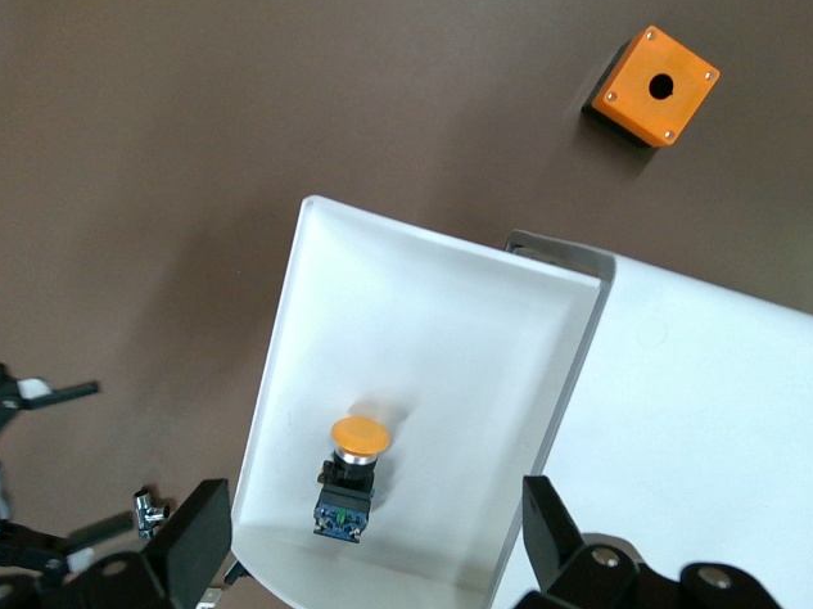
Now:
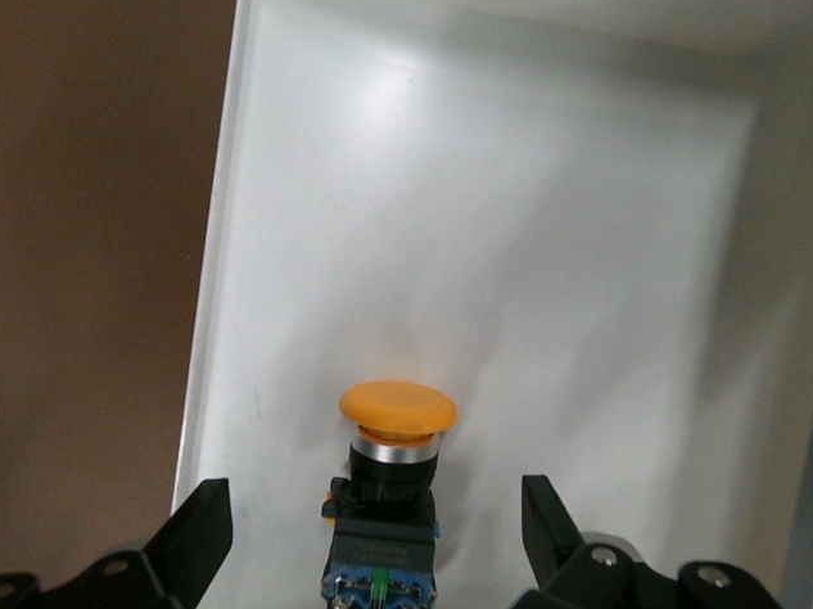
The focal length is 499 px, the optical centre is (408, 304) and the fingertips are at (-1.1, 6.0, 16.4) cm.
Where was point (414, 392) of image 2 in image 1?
[368, 428]
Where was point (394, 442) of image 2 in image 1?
[355, 454]
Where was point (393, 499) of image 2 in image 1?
[352, 478]
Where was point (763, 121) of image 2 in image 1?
[573, 309]
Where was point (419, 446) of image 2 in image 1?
[366, 457]
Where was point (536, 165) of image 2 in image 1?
[448, 318]
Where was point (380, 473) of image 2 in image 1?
[346, 467]
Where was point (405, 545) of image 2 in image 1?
[355, 500]
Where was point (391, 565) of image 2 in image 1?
[347, 508]
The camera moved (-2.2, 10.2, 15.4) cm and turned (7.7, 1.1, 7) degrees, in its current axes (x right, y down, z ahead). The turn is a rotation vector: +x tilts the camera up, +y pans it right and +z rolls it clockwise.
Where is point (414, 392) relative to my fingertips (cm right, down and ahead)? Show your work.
In image 1: (368, 428)
Lens distortion: small
Without the rotation = (368, 428) rotated by (-7.7, -1.1, -7) degrees = (377, 507)
Disparity in y = 507 - 392 = 115 px
Pixels from centre = 507 - 304 = 203 px
Depth = (focal length × move down - pixels from centre × move ahead) / disparity = (499 × 10.2 - 203 × 15.4) / 115 = (5089.8 - 3126.2) / 115 = 1963.6 / 115 = 17.1 cm
Right of the camera = (x - centre x) × depth / focal length = (414 - 408) × 17.1 / 499 = 0.2 cm
Down from the camera = (y - centre y) × depth / focal length = (392 - 304) × 17.1 / 499 = 3.0 cm
From the fingertips = (right, down, depth) - fingertips = (0.2, 3.0, 17.1) - (-1.1, 6.0, 16.4) = (1.3, -3.0, 0.7) cm
Is that point where the fingertips would close? no
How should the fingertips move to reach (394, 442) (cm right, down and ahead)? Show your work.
In image 1: (355, 454)
Lens distortion: small
Without the rotation = (355, 454) rotated by (-7.7, -1.1, -7) degrees = (366, 537)
Disparity in y = 537 - 442 = 95 px
Pixels from centre = 537 - 304 = 233 px
Depth = (focal length × move down - pixels from centre × move ahead) / disparity = (499 × 10.2 - 233 × 15.4) / 95 = (5089.8 - 3588.2) / 95 = 1501.6 / 95 = 15.8 cm
Right of the camera = (x - centre x) × depth / focal length = (394 - 408) × 15.8 / 499 = -0.4 cm
Down from the camera = (y - centre y) × depth / focal length = (442 - 304) × 15.8 / 499 = 4.4 cm
From the fingertips = (right, down, depth) - fingertips = (-0.4, 4.4, 15.8) - (-1.1, 6.0, 16.4) = (0.7, -1.6, -0.6) cm
Is that point where the fingertips would close? maybe
